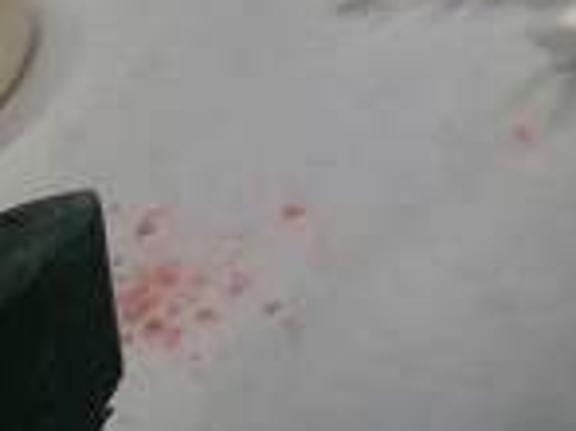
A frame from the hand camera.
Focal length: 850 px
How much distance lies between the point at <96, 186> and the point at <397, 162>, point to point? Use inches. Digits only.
2.7
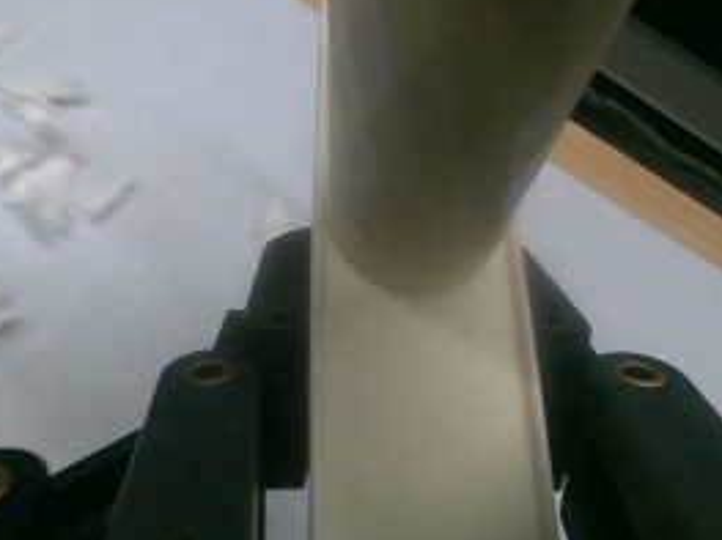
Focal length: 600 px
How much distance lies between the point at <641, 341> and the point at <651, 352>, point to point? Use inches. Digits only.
0.3
